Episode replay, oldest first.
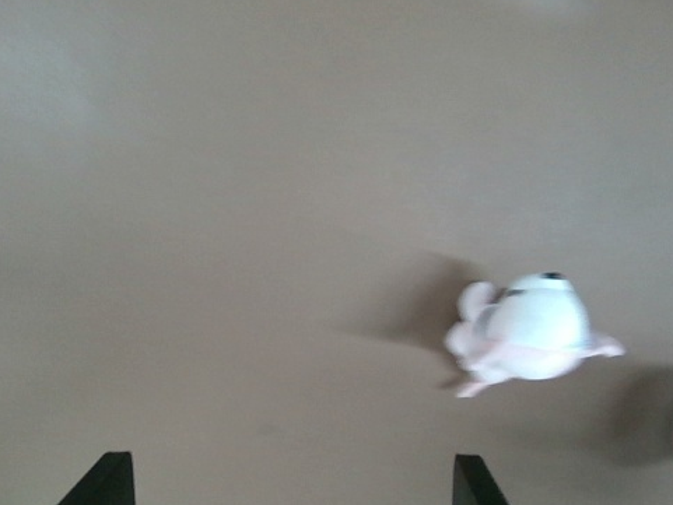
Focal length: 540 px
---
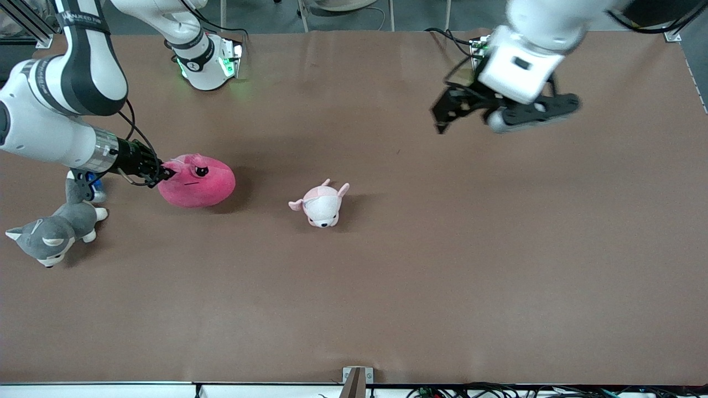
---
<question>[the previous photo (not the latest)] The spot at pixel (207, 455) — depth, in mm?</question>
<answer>653 mm</answer>
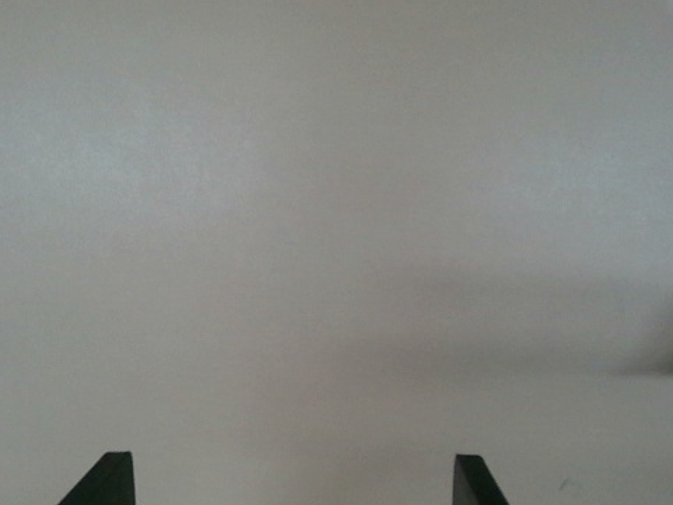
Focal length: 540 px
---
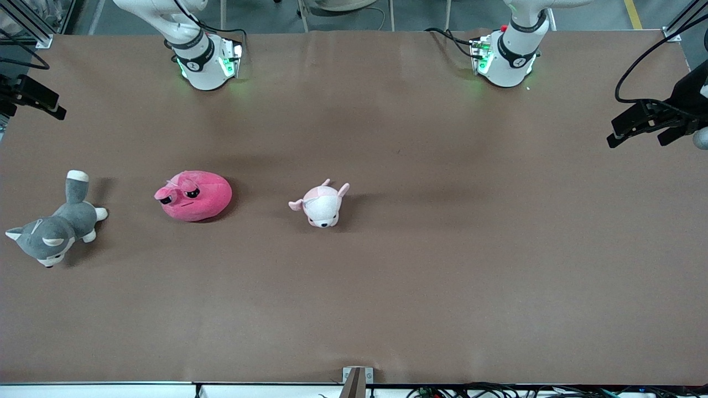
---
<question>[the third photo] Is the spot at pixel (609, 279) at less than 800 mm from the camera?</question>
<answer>yep</answer>
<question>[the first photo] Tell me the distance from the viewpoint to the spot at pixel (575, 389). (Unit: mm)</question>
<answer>723 mm</answer>
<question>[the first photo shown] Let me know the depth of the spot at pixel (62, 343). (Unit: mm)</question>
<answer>607 mm</answer>
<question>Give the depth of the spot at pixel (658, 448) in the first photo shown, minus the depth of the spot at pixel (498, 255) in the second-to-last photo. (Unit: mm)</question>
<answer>115 mm</answer>
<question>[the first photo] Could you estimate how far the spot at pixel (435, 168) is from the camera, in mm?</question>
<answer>650 mm</answer>
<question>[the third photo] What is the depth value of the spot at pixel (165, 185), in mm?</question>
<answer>613 mm</answer>
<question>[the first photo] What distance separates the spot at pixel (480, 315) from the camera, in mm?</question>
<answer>628 mm</answer>
